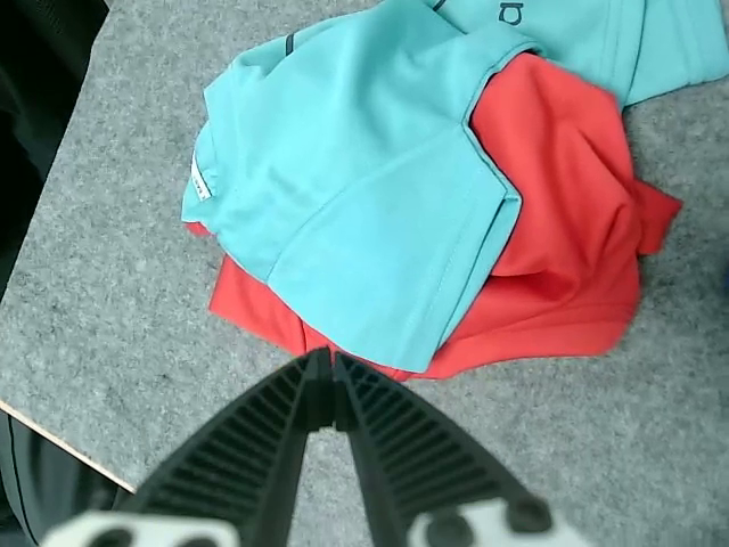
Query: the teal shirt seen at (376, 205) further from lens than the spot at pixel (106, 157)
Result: No
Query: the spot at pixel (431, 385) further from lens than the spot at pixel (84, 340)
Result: No
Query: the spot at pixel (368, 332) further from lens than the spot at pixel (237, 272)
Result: No
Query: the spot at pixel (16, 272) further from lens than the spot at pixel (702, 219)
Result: Yes
